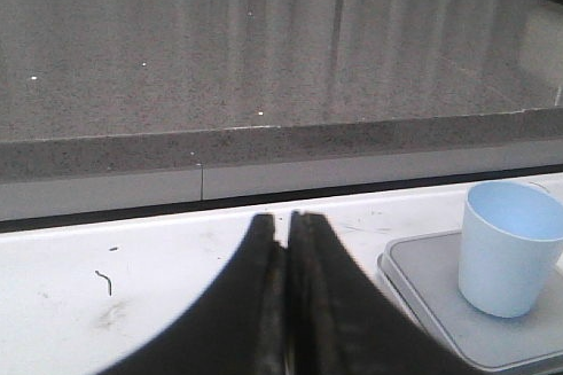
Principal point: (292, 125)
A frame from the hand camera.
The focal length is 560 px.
1. I need the 3D location of the cup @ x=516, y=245 in the camera's coordinate frame (x right, y up, z forward). What is it in metres?
[0.153, -0.082, 0.386]
